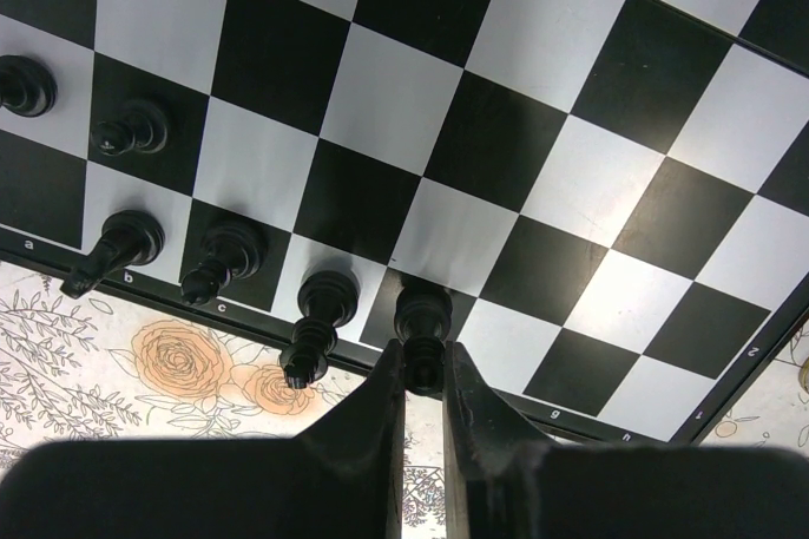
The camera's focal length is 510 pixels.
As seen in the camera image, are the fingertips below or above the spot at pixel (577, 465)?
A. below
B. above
B
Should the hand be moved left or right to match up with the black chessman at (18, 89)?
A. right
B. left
B
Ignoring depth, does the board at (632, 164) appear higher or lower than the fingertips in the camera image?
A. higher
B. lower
A
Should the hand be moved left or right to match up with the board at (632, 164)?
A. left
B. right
B
